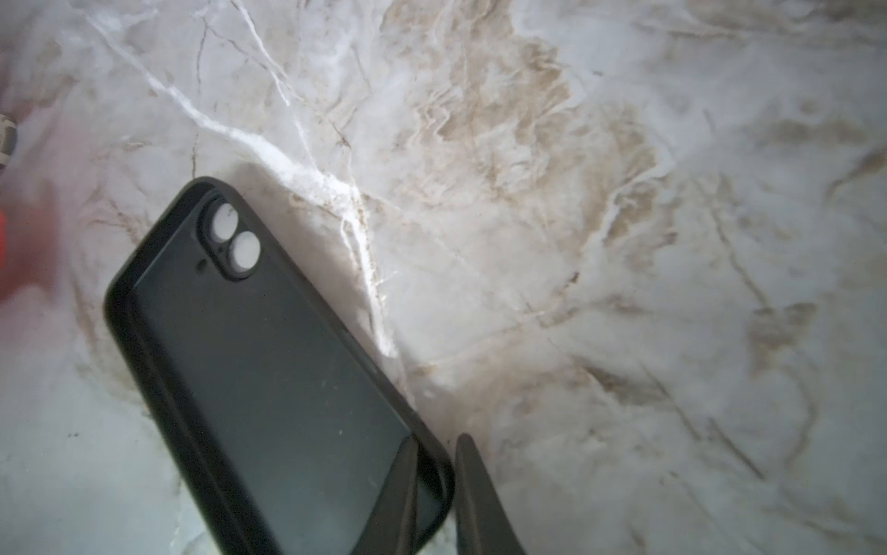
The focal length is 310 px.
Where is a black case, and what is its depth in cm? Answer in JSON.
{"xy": [268, 374], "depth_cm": 11.6}
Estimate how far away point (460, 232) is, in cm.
11.1
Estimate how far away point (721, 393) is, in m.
0.086
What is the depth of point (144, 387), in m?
0.124
